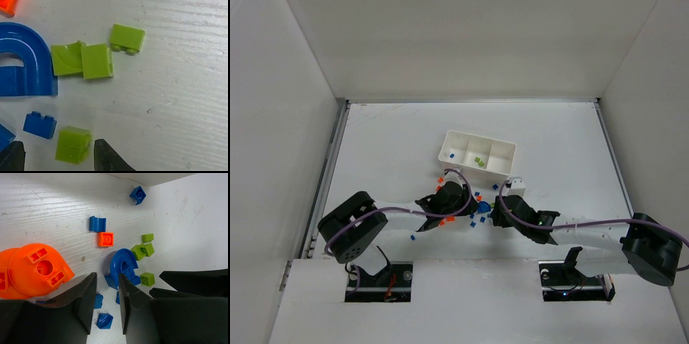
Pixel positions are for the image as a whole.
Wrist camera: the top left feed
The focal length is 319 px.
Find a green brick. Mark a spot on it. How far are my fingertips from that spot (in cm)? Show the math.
Where the fingertips would meet: pixel (58, 146), depth: about 14.9 cm
Green brick: pixel (73, 144), depth: about 16.1 cm
Ahead = object depth - fingertip depth = 16.1 - 14.9 = 1.2 cm
Right of the fingertips: about 0.7 cm
Down from the fingertips: about 0.1 cm
Total distance = sqrt(ahead^2 + right^2 + down^2) = sqrt(1.2^2 + 0.7^2 + 0.1^2) = 1.4 cm
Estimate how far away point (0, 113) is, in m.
0.186
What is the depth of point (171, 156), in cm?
16.1
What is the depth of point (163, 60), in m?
0.159
